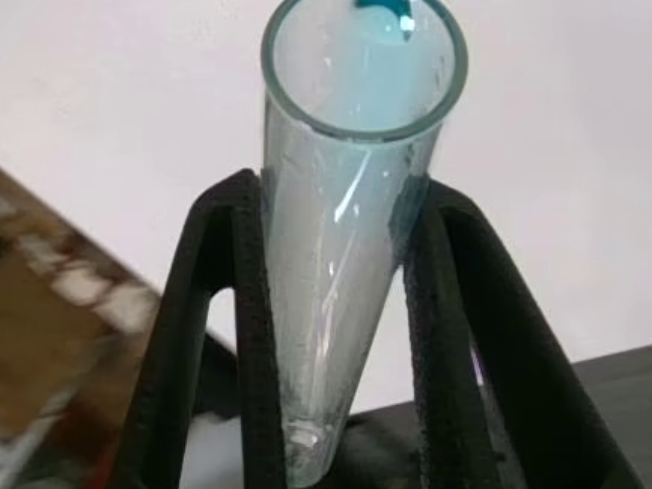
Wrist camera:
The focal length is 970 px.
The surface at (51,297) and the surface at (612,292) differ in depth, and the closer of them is the surface at (612,292).
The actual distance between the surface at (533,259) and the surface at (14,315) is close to 2.3 m.
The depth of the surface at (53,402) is 2.4 m.
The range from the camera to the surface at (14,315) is 2.5 m.
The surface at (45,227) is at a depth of 2.6 m.
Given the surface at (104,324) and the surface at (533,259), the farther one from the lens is the surface at (104,324).
